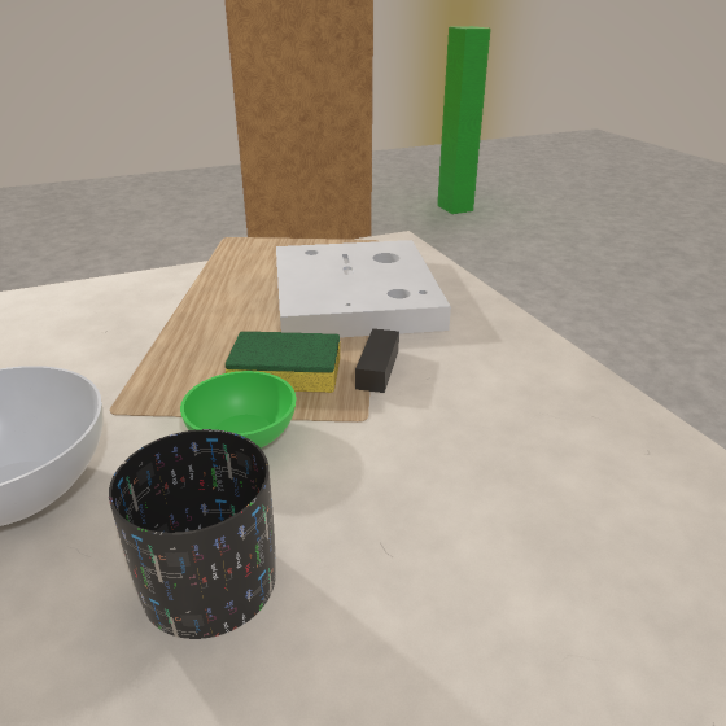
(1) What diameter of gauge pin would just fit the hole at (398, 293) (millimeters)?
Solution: 27 mm
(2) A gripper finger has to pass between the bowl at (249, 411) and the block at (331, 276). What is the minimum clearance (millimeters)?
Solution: 118 mm
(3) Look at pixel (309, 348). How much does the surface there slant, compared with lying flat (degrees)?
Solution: 0 deg
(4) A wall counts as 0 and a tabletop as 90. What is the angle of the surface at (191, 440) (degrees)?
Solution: 0 deg
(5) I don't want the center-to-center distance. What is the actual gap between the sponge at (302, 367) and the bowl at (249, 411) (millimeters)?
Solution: 22 mm
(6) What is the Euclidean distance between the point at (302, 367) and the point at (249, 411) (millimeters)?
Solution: 64 mm
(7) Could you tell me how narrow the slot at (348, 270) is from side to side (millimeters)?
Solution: 12 mm
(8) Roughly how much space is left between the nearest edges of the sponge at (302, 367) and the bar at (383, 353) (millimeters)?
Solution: 19 mm
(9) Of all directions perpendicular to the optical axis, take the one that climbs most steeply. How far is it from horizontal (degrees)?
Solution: 59 deg
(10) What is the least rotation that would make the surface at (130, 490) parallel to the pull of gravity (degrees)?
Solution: 0 deg
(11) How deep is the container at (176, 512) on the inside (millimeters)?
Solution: 87 mm
